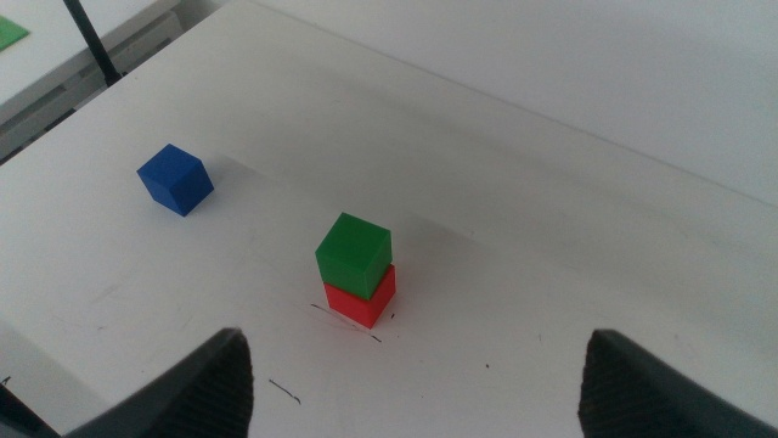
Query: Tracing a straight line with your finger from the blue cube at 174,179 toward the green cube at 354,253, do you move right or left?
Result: Right.
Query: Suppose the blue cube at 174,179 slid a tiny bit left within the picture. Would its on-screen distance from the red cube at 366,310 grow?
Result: Yes.
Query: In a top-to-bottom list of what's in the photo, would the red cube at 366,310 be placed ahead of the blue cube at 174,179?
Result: No.
